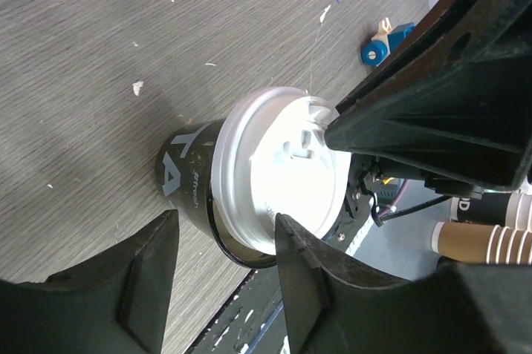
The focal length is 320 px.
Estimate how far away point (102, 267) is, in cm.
8.1
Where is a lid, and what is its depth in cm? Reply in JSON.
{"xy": [280, 174], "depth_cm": 15.2}
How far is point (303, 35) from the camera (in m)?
0.319
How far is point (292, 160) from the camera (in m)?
0.157
